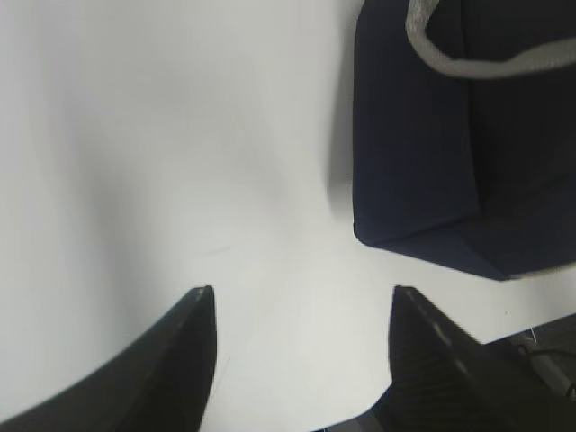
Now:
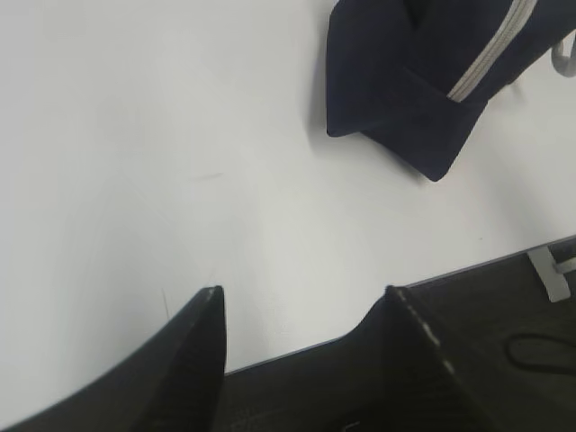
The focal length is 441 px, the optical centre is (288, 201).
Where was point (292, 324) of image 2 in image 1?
[310, 414]
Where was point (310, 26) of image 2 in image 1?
[329, 25]
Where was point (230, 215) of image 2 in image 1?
[241, 301]
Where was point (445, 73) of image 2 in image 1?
[511, 270]
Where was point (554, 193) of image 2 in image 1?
out of view
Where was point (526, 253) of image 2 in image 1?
[552, 326]
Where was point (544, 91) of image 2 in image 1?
out of view
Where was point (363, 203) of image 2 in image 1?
[385, 280]
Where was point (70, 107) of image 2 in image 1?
[36, 170]
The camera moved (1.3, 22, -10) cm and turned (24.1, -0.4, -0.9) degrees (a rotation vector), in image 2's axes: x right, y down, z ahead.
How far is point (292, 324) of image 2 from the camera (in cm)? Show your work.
In image 1: (310, 414)
Lens distortion: small
With the camera's turn undone = (310, 414) rotated by (-24.1, 0.4, 0.9) degrees = (316, 725)
Parallax in y = 725 - 324 = 401 px
Pixels from centre = 725 - 201 = 524 px
Depth = (focal length * move down - pixels from centre * move ahead) / parallax = (441 * 22 - 524 * (-10)) / 401 = (9702 - (-5240)) / 401 = 14942 / 401 = 37.3 cm
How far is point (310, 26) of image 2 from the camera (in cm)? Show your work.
In image 1: (329, 25)
Lens distortion: small
With the camera's turn undone = (329, 25) rotated by (-24.1, 0.4, 0.9) degrees = (330, 220)
Parallax in y = 220 - 26 = 194 px
Pixels from centre = 220 - 201 = 19 px
Depth = (focal length * move down - pixels from centre * move ahead) / parallax = (441 * 22 - 19 * (-10)) / 194 = (9702 - (-190)) / 194 = 9892 / 194 = 51.0 cm
